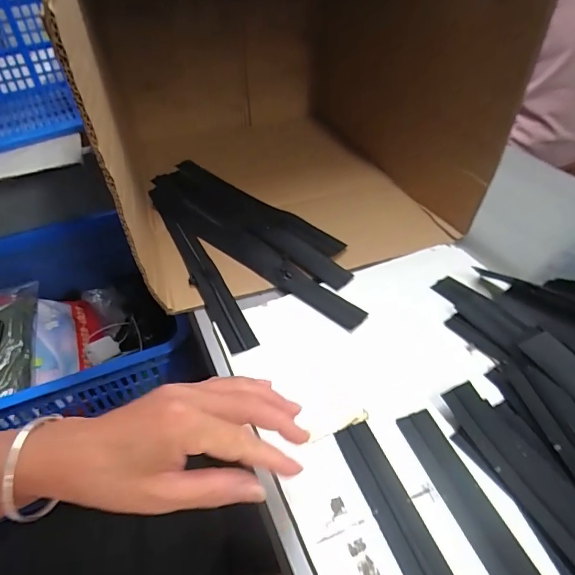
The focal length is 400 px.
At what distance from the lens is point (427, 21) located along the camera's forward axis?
0.566 m

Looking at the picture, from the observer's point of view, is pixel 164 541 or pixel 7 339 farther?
pixel 7 339

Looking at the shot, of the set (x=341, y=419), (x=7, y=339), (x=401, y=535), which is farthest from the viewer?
(x=7, y=339)

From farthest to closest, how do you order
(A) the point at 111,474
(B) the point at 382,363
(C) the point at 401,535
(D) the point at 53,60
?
(D) the point at 53,60, (B) the point at 382,363, (C) the point at 401,535, (A) the point at 111,474

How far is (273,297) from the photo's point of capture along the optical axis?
1.521ft

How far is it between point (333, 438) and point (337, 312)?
136 millimetres

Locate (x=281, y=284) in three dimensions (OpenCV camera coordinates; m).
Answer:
(-0.008, -0.004, 0.473)

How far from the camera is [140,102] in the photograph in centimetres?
64.3

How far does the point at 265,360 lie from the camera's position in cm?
40.8

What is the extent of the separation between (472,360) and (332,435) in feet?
0.503

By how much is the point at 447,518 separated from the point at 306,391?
0.137 meters

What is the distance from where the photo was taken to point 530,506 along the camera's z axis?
319 mm

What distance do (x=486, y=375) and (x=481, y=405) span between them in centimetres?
4.3

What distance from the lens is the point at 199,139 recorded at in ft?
2.539

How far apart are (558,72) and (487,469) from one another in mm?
1003

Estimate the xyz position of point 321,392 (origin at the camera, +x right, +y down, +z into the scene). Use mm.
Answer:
(29, 94, 380)

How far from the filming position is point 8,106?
2.734ft

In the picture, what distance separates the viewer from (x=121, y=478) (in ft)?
0.778

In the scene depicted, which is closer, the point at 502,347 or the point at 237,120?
the point at 502,347

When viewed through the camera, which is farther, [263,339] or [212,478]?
[263,339]

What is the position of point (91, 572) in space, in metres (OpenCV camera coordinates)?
(-0.197, 0.283, 0.415)

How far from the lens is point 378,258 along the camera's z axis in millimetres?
503

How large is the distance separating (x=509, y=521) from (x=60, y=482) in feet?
1.000
